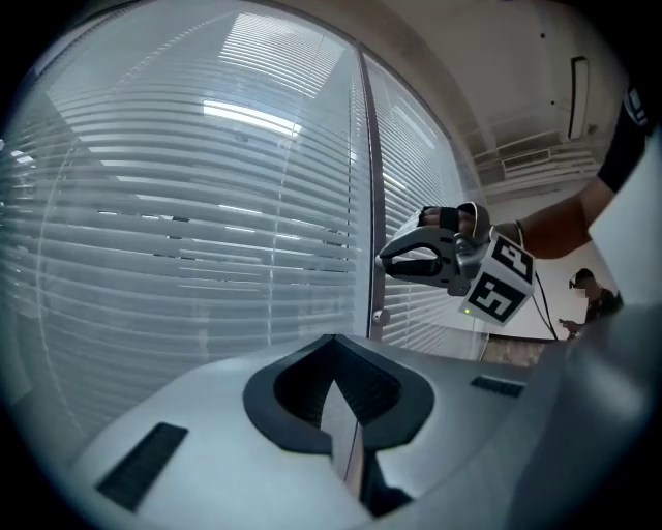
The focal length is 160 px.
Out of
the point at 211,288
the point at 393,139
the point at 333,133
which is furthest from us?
the point at 393,139

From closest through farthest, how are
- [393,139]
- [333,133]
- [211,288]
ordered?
[211,288] < [333,133] < [393,139]

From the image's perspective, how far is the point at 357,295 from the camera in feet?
0.871

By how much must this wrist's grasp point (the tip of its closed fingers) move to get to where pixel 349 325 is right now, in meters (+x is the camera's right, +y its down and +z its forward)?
(0.021, 0.053, 0.147)

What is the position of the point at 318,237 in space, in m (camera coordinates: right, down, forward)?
(-0.021, -0.040, 0.232)

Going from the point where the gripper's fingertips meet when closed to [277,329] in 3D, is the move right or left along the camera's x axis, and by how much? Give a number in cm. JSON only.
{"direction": "left", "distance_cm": 8.1}

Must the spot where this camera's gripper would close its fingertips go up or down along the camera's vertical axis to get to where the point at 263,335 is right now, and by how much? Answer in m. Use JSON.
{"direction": "down", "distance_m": 0.041}

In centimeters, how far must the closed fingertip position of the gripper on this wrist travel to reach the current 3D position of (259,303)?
12.5

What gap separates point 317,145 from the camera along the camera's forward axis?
0.762 ft

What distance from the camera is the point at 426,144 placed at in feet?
1.676

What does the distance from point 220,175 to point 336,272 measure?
8.47 inches

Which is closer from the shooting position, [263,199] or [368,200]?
[263,199]

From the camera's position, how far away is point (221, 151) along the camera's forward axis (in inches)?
6.14

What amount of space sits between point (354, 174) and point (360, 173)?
0.016 metres

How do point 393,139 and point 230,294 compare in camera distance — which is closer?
point 230,294

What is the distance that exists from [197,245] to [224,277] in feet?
0.165

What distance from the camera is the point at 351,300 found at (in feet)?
0.855

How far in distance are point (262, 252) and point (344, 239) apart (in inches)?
5.18

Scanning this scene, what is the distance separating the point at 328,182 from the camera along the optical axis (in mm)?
243

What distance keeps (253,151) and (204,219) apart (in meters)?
0.118

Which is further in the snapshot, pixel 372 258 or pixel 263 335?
pixel 372 258

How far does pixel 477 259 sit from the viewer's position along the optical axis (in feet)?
0.413

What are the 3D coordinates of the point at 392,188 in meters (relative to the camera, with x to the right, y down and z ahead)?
(0.144, -0.179, 0.337)

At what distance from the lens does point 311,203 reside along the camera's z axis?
8.95 inches

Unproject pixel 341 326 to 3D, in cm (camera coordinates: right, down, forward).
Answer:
(1.7, 10.5, 25.0)

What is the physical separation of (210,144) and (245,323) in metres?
0.243

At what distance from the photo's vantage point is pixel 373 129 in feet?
0.961
